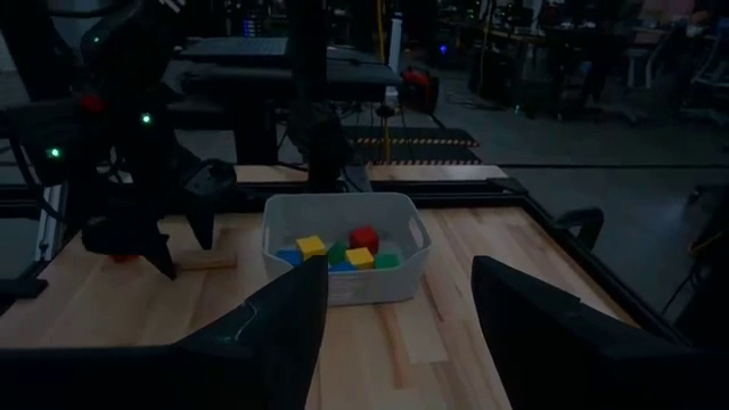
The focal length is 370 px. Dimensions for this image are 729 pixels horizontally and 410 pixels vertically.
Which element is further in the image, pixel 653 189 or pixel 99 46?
pixel 653 189

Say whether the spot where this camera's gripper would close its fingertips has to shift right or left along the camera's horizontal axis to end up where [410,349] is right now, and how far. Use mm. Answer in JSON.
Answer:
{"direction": "right", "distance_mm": 35}

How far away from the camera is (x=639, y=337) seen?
0.200 ft

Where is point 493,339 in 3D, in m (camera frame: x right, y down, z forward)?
(0.031, 0.033, 0.092)

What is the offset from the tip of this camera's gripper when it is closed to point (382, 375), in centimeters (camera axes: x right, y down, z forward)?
(0.4, 14.7, 25.3)

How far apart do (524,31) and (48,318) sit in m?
5.057

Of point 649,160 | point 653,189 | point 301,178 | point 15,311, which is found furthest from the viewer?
point 649,160

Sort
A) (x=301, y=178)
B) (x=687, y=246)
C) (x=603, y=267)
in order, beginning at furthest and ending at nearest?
(x=687, y=246)
(x=301, y=178)
(x=603, y=267)

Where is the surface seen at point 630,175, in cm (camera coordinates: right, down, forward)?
(216.0, -25.5, 301.7)

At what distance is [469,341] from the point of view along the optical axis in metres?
0.407

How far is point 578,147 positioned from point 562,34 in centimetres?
145.6

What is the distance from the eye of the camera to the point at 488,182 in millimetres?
720

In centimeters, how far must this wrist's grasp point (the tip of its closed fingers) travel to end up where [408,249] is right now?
40.1

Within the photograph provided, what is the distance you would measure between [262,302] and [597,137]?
4487 millimetres

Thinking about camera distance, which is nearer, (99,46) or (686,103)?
(99,46)

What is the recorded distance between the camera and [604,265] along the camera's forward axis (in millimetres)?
523

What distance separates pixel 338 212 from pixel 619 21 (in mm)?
4860

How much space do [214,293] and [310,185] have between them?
240 millimetres

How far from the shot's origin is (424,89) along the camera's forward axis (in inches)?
160.66

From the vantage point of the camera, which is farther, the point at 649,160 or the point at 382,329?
the point at 649,160

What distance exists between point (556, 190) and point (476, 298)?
9.617ft

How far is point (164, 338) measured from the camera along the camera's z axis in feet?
1.251

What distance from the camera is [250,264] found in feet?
1.616

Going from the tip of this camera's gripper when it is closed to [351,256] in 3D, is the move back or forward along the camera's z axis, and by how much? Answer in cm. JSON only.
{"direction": "forward", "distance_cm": 35.9}

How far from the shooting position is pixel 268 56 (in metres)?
0.894

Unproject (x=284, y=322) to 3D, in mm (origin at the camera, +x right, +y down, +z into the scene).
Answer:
(-16, 22, 69)

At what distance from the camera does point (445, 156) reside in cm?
301.5
